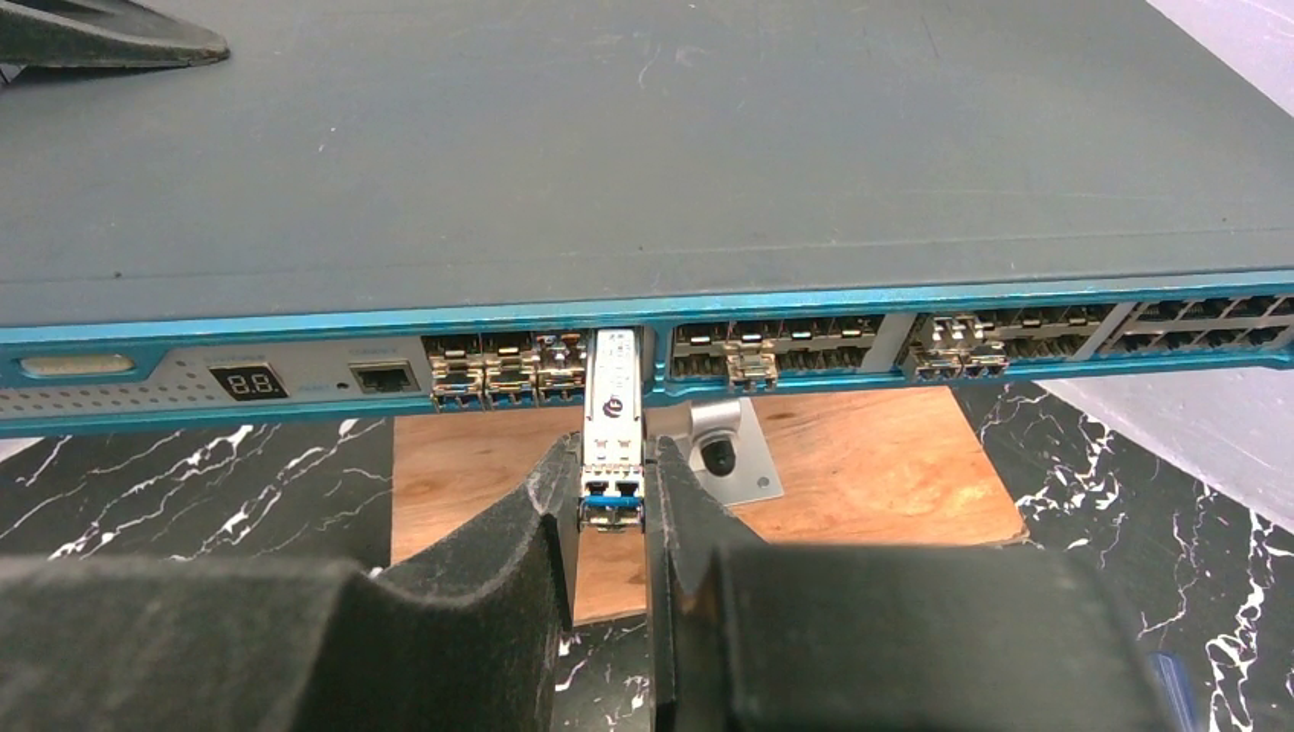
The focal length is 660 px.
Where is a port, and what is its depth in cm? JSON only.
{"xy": [383, 377], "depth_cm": 18.2}
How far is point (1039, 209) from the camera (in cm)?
19.3
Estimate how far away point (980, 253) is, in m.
0.18
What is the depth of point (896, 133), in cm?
21.5
